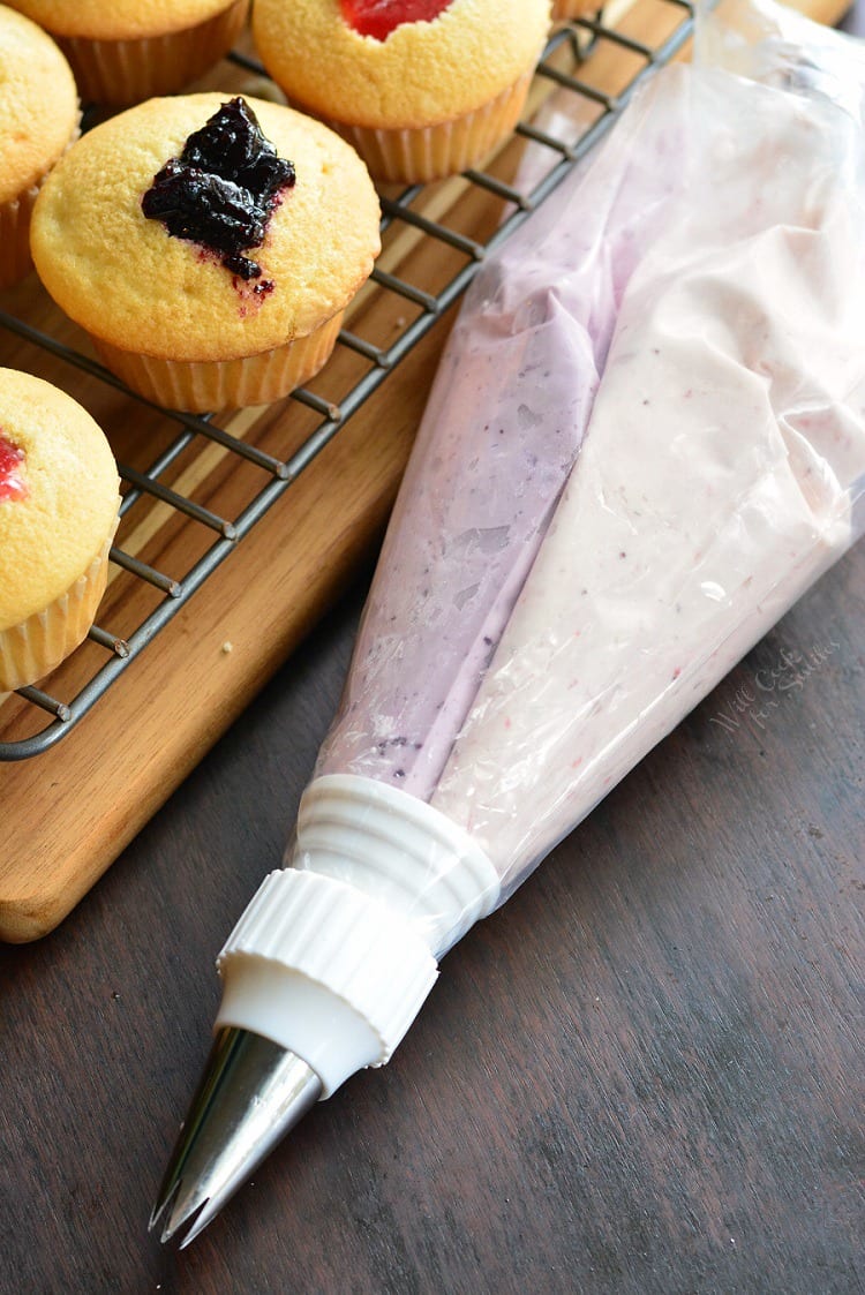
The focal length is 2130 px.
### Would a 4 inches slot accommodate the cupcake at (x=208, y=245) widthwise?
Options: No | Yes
Yes

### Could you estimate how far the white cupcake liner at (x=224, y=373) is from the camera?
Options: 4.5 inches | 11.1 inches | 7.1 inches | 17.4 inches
17.4 inches

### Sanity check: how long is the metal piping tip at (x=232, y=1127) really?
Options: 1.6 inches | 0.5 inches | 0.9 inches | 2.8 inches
1.6 inches

